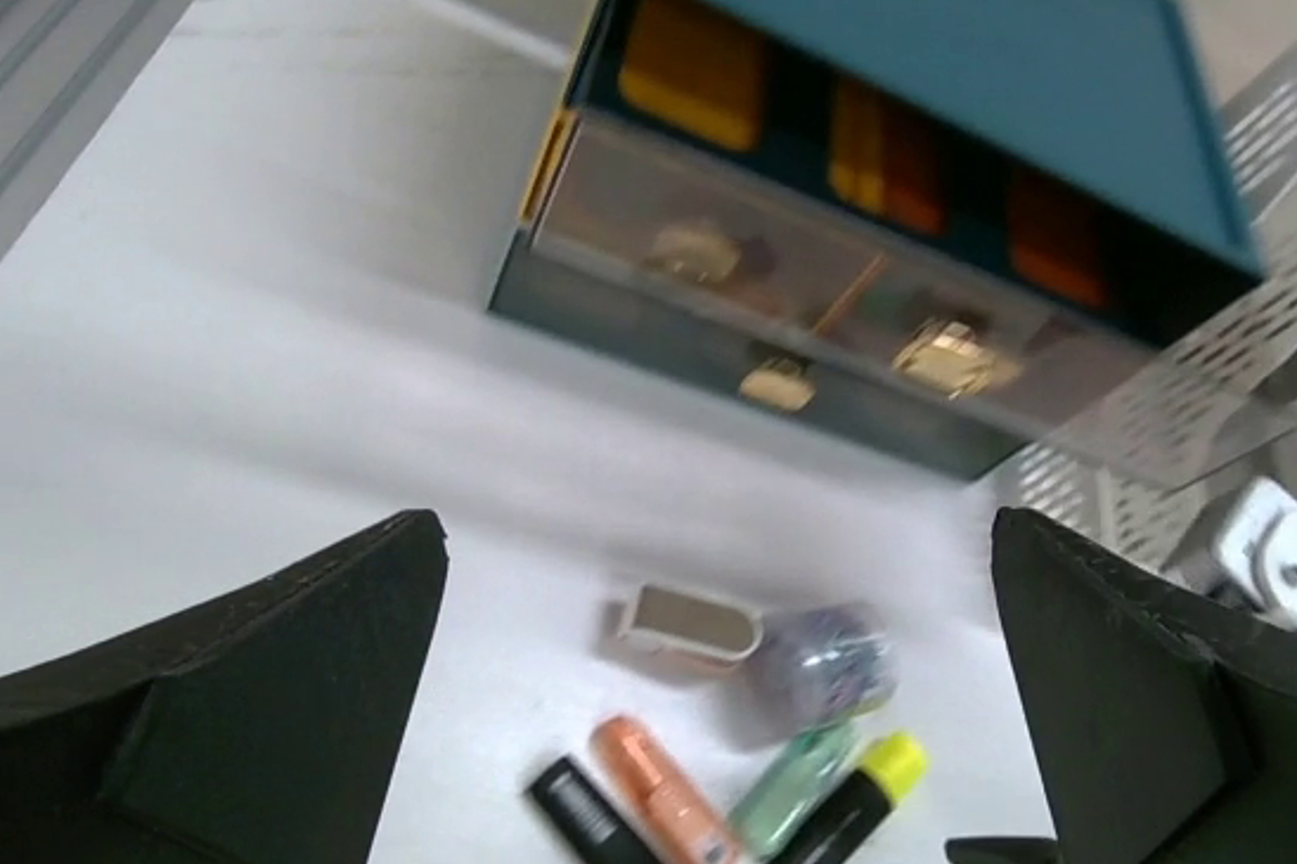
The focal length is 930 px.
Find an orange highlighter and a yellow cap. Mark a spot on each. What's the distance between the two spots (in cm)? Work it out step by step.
Orange highlighter: at (689, 834), depth ≈ 41.0 cm
Yellow cap: at (895, 758), depth ≈ 47.1 cm
Offset in the image plane ≈ 10.2 cm
Depth offset = 47.1 - 41.0 = 6.1 cm
Total distance = √(offset in the image plane² + depth offset²) = √(10.2² + 6.1²) = 11.9 cm
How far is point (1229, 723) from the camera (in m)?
0.077
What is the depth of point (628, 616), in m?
0.435
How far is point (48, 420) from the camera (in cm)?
38.9
